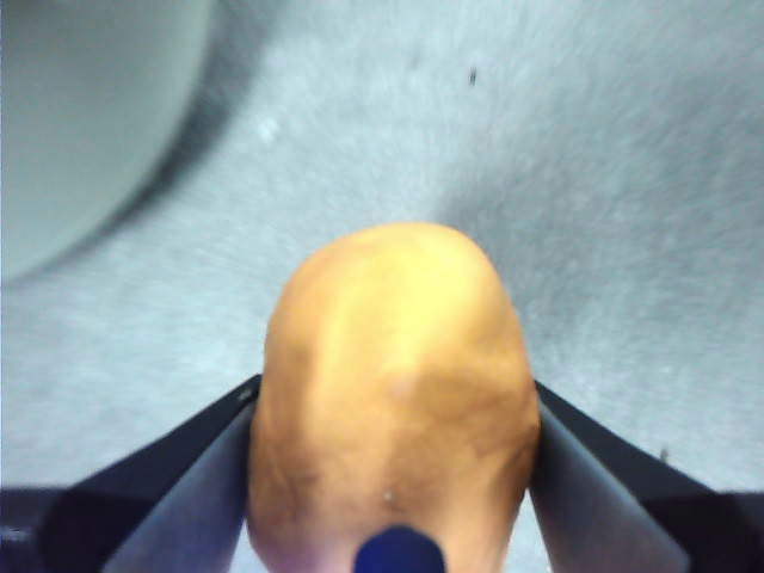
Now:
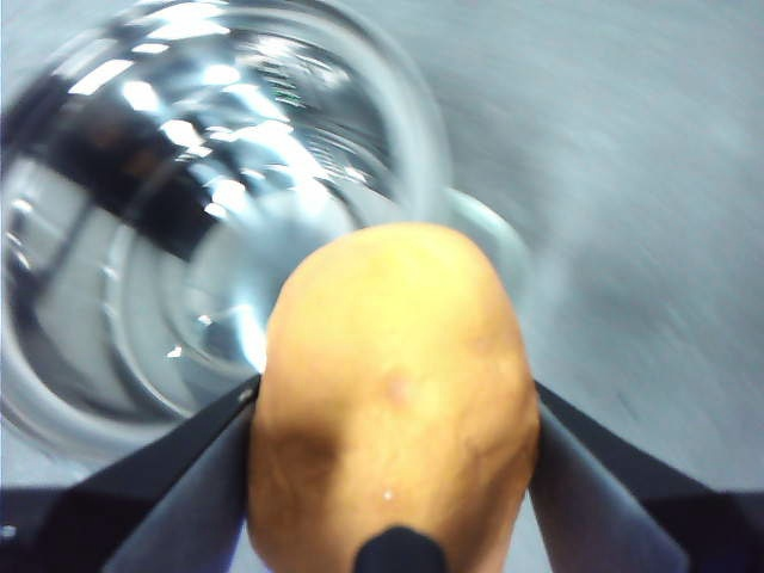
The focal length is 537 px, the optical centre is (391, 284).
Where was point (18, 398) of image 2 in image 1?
out of view
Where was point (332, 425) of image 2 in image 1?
moved
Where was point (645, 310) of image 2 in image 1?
out of view
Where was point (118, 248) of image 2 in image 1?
out of view
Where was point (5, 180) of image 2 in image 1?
out of view
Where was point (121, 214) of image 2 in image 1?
out of view
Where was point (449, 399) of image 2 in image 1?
moved
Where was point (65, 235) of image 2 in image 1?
out of view
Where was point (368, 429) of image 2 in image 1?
moved
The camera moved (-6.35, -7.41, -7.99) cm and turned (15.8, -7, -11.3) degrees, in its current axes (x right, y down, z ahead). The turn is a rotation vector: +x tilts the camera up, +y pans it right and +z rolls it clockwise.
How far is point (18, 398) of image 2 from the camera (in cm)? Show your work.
Same point in image 1: out of view, so can't triangulate
Estimated depth ≈ 22.4 cm
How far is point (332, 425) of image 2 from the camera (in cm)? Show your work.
Same point in image 1: it moved, so can't triangulate
Estimated depth ≈ 8.4 cm
